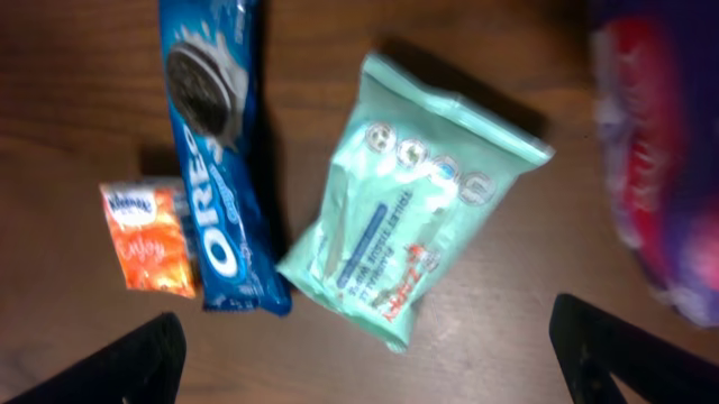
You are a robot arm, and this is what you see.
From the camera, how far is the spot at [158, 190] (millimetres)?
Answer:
Its depth is about 209 millimetres.
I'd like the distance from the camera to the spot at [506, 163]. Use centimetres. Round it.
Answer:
About 15 centimetres.
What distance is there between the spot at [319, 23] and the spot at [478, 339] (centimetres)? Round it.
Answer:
That's roughly 19 centimetres.
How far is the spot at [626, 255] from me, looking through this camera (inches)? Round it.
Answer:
Maybe 7 inches.
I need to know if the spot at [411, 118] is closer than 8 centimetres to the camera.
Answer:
No.
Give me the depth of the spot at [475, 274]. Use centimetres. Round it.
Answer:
Roughly 19 centimetres.
